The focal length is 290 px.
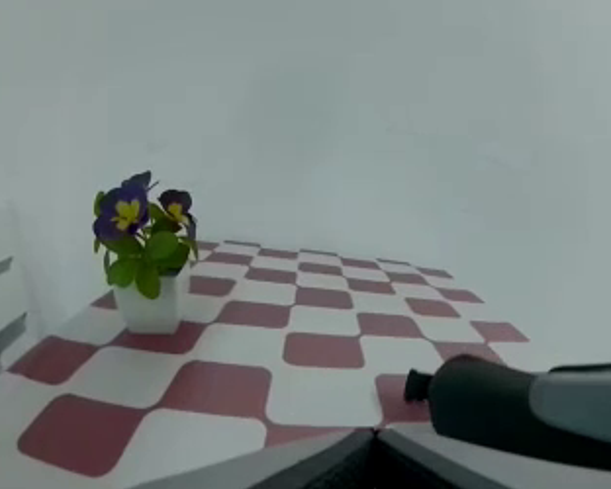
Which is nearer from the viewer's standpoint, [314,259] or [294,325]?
[294,325]

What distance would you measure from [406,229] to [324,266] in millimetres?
243

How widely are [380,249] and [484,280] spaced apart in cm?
31.7

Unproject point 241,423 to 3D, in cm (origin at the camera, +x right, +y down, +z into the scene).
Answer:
(-4.9, 12.2, 18.6)

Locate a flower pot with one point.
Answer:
[145,251]

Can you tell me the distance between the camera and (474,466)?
5.9 centimetres

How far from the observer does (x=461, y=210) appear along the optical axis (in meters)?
0.66

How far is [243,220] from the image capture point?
675mm

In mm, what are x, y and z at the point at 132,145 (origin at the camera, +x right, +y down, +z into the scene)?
(-389, -224, 640)

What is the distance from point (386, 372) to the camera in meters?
0.25

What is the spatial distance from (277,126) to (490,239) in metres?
0.59

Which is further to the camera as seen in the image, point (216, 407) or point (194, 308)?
point (194, 308)

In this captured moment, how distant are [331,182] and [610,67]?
36.77 inches

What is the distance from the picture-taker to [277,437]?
17.6cm

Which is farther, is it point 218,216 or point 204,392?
point 218,216

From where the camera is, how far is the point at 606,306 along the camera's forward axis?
0.72 m

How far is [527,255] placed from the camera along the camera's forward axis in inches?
26.84

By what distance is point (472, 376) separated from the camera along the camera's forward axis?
5.83 inches
